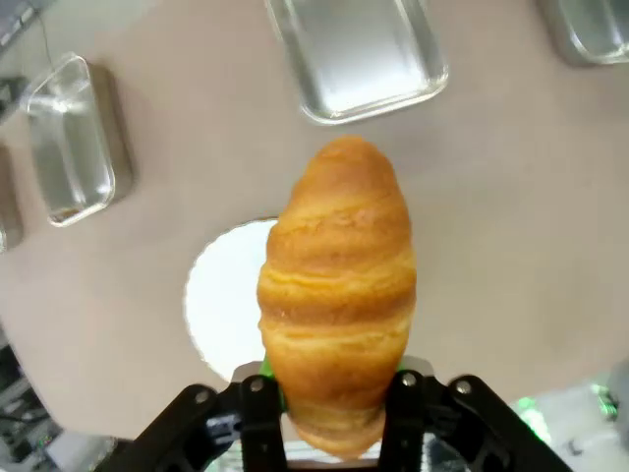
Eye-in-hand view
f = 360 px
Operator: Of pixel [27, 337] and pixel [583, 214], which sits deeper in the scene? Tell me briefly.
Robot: Pixel [27, 337], it's more distant.
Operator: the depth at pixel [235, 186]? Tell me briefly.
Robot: Roughly 360 mm from the viewpoint.
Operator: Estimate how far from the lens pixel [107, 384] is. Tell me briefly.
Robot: I'd say 479 mm.
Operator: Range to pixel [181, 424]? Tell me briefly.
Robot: That's 91 mm.
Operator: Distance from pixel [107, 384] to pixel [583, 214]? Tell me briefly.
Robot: Roughly 702 mm in a straight line.
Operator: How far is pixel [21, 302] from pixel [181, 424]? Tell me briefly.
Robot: Around 621 mm, point to point.
